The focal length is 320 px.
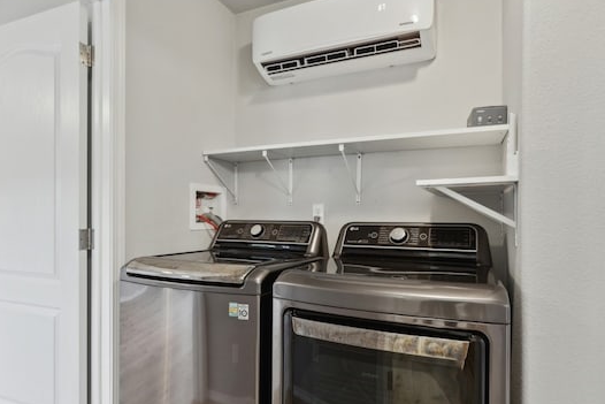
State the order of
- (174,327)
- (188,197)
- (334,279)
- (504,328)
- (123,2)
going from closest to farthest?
(504,328)
(334,279)
(174,327)
(123,2)
(188,197)

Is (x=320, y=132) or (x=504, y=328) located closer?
(x=504, y=328)

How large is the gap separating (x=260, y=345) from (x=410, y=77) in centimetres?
155

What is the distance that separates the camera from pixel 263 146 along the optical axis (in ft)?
5.77

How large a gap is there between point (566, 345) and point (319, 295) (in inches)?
27.0

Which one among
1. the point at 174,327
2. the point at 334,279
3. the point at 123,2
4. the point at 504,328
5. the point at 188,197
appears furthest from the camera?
the point at 188,197

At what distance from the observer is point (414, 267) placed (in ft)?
4.37

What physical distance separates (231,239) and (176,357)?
765mm

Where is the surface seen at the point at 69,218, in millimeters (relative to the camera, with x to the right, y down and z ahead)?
(-1039, 76, 1500)

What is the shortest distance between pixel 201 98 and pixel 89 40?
60 cm

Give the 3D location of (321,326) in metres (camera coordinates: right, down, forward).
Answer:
(0.06, 0.40, 1.01)

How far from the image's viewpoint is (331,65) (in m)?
1.85

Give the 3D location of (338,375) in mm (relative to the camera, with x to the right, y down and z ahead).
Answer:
(118, 556, 1002)

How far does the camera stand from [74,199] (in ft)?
4.90

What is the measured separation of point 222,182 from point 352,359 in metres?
1.47

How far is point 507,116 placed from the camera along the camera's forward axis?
1285 mm

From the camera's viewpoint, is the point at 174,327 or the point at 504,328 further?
the point at 174,327

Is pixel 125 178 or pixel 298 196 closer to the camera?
pixel 125 178

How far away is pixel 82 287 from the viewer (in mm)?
1493

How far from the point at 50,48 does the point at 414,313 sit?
194cm

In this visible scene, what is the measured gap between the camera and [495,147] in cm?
159

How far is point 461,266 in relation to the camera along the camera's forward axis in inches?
53.2

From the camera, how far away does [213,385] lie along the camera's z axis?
46.8 inches
